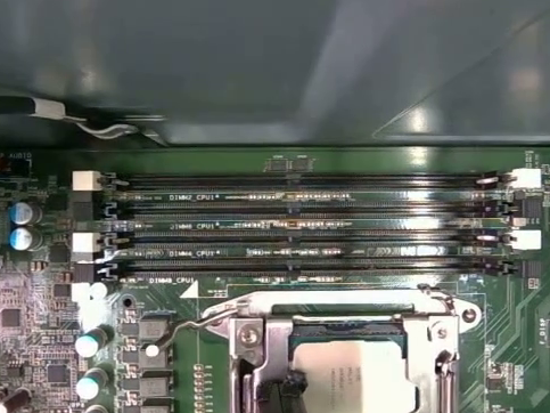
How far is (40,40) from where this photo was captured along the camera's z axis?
3.18 inches

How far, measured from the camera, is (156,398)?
16.0 centimetres

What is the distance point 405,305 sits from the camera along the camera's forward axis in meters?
0.17

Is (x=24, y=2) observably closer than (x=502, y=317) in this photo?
Yes

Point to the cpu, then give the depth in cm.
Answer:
[364, 382], 16.0 cm

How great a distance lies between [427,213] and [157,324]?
10.6 cm

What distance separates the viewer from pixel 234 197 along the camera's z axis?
166 millimetres

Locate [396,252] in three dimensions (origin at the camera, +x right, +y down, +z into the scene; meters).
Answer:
(0.045, 0.017, 0.168)

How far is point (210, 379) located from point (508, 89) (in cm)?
13.4

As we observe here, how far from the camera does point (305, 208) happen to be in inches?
6.58

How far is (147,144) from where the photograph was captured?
0.546 ft

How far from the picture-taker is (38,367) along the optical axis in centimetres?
16.2

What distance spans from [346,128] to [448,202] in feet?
0.17

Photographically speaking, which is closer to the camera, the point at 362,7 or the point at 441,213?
the point at 362,7

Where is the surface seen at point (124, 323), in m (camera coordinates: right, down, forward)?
(-0.056, 0.043, 0.164)

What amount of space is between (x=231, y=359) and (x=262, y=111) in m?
0.09

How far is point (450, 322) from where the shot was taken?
0.542 ft

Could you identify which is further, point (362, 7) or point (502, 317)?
point (502, 317)
